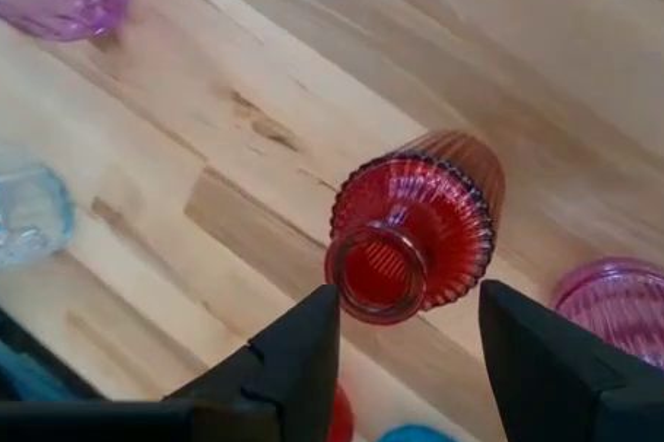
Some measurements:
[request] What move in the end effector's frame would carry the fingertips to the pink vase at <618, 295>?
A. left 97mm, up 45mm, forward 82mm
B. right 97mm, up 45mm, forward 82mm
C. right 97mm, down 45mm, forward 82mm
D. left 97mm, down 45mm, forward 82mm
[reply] C
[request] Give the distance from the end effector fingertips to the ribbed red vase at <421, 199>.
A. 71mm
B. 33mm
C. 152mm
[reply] B
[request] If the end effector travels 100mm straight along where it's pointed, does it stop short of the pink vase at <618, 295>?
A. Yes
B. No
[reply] B
